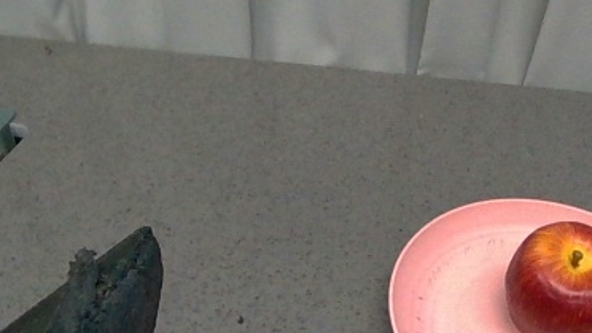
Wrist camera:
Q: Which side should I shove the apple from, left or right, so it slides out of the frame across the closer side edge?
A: left
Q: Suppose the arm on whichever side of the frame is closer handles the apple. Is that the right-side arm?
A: yes
